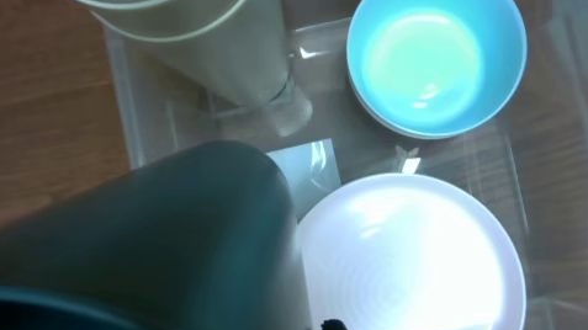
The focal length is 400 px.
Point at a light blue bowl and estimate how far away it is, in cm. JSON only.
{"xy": [436, 32], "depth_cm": 31.3}
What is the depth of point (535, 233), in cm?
33.6
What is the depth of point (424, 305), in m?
0.316
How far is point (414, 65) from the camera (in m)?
0.316
